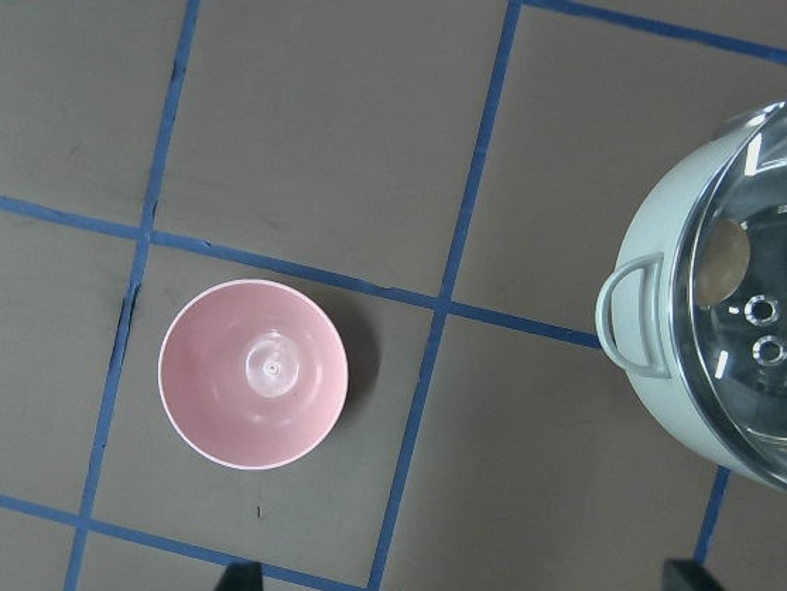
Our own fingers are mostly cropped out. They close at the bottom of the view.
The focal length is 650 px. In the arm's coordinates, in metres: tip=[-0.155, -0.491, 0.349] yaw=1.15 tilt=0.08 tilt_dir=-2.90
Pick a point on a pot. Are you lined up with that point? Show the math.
Pot: pixel (725, 307)
Where the gripper would land: (446, 395)
Error right in the image ~ 0.191 m
Error up in the image ~ 0.067 m
Image right, in the arm's axes = (cos(yaw), sin(yaw)) = (cos(1.15), sin(1.15)) = (0.408, 0.913)
Image up, in the arm's axes = (-sin(yaw), cos(yaw)) = (-0.913, 0.408)
Move = error right * image right + error up * image up = 0.191 * (0.408, 0.913) + 0.067 * (-0.913, 0.408) = (0.017, 0.202) m
New position = tip + move = (-0.155, -0.491) + (0.017, 0.202) = (-0.138, -0.289) m
Length of the move = sqrt(0.017**2 + 0.202**2) = 0.203 m
Lined up (within 0.02 m)? 0.203 >= 0.02, so no
